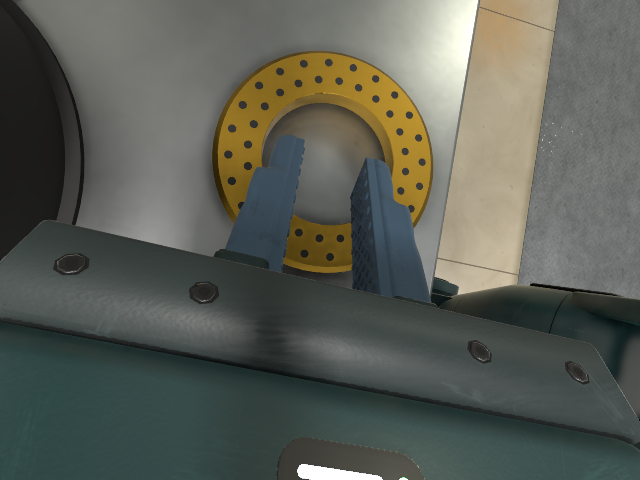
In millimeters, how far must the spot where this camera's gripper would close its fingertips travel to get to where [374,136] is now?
72

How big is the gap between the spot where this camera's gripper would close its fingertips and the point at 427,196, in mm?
69

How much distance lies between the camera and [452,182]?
3.562 feet

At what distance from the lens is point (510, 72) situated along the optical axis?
1.136 metres

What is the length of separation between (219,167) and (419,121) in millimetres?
107

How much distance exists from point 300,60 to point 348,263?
106mm

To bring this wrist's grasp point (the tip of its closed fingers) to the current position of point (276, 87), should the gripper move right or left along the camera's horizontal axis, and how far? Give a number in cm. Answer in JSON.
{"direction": "left", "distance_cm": 2.6}

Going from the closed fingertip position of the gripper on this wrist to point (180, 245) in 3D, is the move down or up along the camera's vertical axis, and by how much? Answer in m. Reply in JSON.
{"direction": "down", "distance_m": 0.032}

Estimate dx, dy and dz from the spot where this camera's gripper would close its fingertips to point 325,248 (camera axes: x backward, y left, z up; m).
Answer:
(-0.031, 0.001, -0.034)

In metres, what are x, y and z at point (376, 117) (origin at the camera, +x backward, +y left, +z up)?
(-0.189, -0.030, 0.064)

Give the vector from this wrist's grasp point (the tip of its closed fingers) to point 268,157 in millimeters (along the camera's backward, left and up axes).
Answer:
(-49, 32, 16)

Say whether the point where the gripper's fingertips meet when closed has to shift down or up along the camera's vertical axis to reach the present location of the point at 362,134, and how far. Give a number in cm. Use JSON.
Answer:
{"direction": "up", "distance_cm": 3.1}

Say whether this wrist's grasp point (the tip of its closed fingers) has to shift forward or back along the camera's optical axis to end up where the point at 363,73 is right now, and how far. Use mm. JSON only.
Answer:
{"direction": "forward", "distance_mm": 39}

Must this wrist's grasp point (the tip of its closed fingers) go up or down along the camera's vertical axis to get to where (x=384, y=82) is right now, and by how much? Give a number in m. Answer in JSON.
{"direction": "up", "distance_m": 0.054}

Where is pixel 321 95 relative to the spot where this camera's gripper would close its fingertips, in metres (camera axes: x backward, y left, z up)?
(-0.038, 0.003, 0.045)

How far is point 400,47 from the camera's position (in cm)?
21.5

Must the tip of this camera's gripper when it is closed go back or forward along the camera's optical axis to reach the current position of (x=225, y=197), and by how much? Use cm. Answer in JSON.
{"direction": "forward", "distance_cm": 2.5}

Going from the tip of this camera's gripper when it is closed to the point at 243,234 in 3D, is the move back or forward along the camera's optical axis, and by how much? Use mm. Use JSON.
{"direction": "back", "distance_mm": 59}

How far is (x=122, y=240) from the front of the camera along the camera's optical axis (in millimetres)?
63
